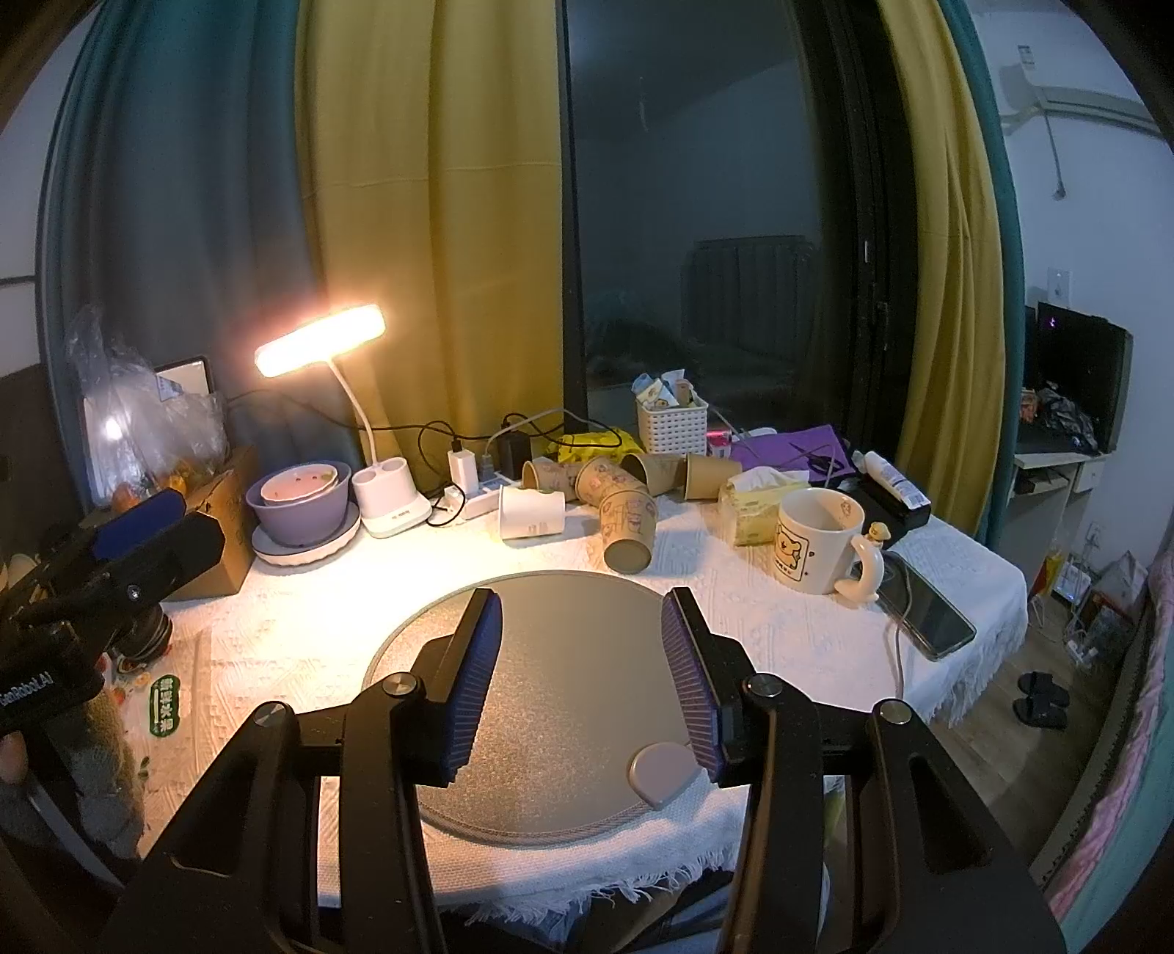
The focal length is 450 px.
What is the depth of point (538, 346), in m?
0.655
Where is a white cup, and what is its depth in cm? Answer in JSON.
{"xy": [533, 512], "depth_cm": 56.1}
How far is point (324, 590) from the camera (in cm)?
47.8
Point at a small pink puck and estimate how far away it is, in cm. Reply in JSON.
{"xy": [661, 771], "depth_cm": 26.3}
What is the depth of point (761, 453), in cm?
69.3
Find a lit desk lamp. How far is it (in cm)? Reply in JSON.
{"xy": [323, 351], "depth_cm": 43.4}
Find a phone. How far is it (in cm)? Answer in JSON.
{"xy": [925, 613], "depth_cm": 35.2}
